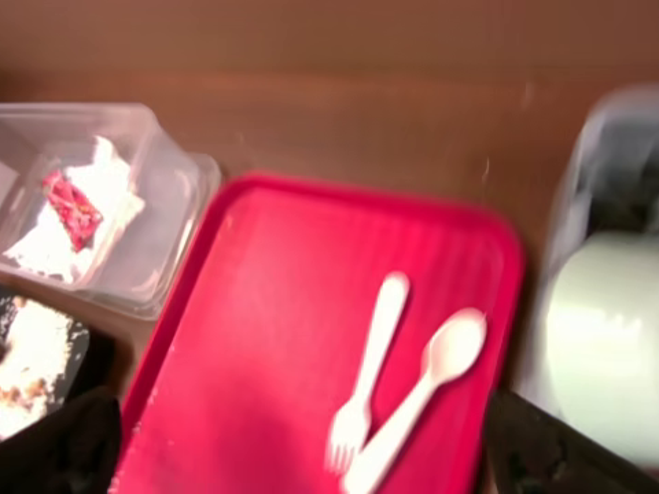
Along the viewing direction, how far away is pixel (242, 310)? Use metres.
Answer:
approx. 0.413 m
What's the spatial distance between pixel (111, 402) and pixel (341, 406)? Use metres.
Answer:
approx. 0.286 m
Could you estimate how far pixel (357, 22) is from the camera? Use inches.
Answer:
approx. 15.8 in
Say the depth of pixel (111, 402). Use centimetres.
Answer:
approx. 8.9 cm
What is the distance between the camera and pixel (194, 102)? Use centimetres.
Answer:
approx. 53.5 cm
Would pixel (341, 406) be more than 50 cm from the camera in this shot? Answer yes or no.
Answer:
no
